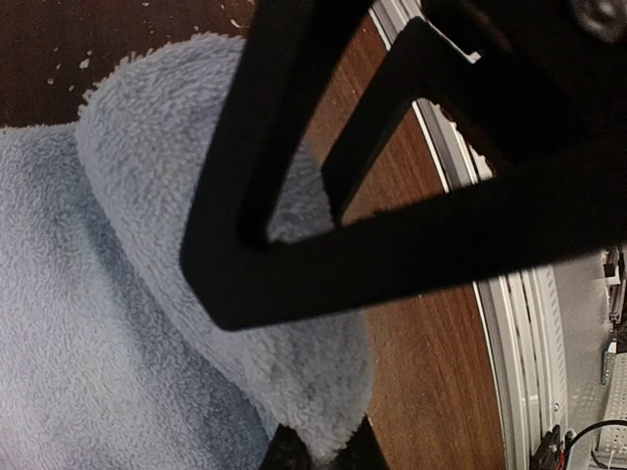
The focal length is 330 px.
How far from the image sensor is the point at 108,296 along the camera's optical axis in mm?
79

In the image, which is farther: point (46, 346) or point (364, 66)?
point (364, 66)

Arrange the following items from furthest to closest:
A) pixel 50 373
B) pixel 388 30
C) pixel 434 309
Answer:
pixel 388 30
pixel 434 309
pixel 50 373

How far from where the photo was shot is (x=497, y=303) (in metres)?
0.23

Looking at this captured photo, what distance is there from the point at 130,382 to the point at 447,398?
171 millimetres

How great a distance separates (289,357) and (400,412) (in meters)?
0.12

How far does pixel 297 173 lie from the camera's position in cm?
7.2

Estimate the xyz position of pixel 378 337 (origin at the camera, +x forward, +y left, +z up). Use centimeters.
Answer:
(15.2, -2.7, -4.4)

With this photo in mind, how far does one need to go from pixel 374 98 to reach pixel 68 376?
0.381 ft

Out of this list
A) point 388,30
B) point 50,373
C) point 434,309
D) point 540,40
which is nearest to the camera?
point 540,40

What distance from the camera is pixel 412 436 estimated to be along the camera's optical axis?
0.512ft

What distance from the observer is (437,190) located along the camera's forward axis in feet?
0.65

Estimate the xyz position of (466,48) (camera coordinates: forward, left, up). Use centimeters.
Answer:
(7.2, -3.9, 5.3)

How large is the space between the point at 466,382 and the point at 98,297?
0.21 meters

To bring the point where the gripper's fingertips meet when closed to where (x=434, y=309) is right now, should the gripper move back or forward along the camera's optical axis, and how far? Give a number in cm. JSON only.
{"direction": "forward", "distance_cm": 8.5}

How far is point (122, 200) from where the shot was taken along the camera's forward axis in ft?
0.21

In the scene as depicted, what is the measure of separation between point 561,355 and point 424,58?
0.38m

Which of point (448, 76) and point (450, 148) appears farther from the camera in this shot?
point (450, 148)

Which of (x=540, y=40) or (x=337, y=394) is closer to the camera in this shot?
(x=540, y=40)

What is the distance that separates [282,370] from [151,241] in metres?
0.04

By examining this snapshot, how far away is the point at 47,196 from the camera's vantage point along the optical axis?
0.228 feet

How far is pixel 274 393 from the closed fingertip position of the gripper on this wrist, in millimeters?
33

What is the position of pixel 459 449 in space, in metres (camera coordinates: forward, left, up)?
(0.178, -0.092, -0.137)

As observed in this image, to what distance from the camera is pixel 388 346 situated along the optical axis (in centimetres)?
15.5

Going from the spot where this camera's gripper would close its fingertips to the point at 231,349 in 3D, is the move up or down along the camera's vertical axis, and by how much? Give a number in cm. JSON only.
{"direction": "up", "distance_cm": 2.9}

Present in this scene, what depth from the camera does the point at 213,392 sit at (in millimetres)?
91

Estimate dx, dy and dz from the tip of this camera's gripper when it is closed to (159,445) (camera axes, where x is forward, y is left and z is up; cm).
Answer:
(-1.4, 5.1, -0.8)
